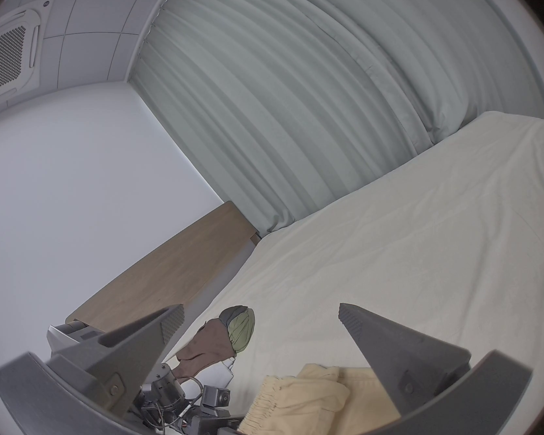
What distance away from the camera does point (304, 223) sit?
1.172 meters

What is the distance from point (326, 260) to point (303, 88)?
0.990 meters

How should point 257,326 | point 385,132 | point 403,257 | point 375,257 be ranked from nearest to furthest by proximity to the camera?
point 403,257, point 375,257, point 257,326, point 385,132

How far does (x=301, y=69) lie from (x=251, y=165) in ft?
2.543

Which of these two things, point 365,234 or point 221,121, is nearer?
point 365,234

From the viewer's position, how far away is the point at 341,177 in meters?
1.068

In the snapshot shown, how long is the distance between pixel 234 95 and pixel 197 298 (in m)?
1.420

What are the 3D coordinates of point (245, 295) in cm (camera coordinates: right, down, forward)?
(-12.5, 37.7, 76.7)

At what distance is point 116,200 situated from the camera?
0.893 m

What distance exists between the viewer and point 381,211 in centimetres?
62.4

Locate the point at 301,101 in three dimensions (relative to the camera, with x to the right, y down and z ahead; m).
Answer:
(0.198, -0.734, 0.946)

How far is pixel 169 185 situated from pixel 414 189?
1.586 meters

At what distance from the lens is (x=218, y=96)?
1.121m

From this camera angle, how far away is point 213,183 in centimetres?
147.2

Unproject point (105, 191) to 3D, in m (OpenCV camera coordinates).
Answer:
(-1.151, -0.191, 0.852)

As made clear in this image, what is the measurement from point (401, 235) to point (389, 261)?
0.105m

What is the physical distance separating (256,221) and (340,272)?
1.050 meters

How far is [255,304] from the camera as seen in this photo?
2.145 feet

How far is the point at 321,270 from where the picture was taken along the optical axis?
0.573 meters

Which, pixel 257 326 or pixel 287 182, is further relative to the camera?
pixel 287 182

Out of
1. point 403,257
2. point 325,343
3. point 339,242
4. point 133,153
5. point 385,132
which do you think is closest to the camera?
point 325,343

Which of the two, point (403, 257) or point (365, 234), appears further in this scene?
point (365, 234)

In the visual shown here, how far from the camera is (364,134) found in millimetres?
906
